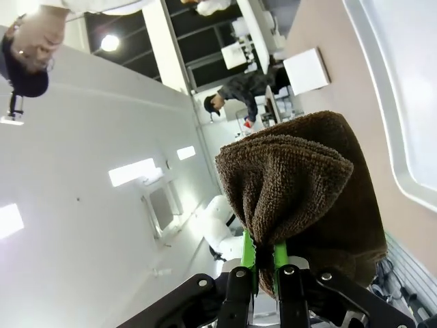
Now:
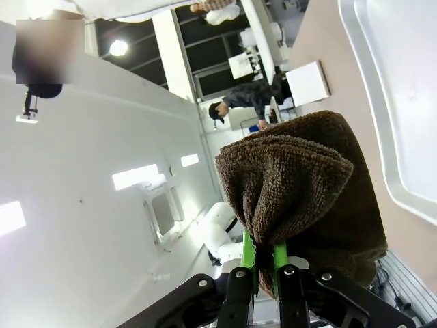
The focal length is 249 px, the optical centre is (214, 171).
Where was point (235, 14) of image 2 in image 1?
[226, 3]
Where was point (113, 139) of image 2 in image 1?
[108, 135]
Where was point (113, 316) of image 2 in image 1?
[115, 314]
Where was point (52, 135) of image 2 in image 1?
[45, 134]
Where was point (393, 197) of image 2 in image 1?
[402, 188]
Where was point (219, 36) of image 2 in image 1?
[211, 27]
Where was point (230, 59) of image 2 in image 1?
[223, 49]
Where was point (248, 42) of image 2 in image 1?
[241, 31]
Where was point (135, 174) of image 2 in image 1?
[132, 169]
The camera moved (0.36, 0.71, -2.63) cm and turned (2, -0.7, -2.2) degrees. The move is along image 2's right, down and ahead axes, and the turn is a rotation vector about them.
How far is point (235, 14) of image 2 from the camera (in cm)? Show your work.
Match in image 1: (226, 3)
Lens distortion: too large to triangulate
Depth ≈ 475.6 cm
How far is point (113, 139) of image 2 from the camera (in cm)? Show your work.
Match in image 1: (108, 135)
Lens distortion: too large to triangulate
Depth ≈ 252.0 cm
